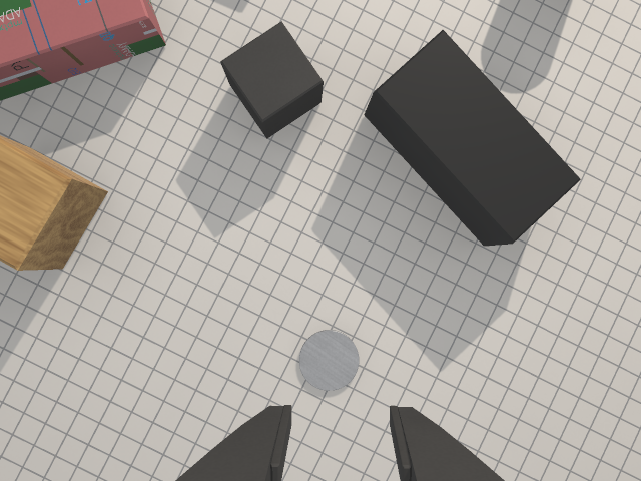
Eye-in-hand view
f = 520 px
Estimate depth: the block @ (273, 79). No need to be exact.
19 centimetres

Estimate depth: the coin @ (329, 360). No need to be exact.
21 centimetres

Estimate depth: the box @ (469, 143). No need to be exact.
18 centimetres

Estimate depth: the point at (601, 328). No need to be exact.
22 centimetres

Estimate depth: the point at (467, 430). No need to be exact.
21 centimetres

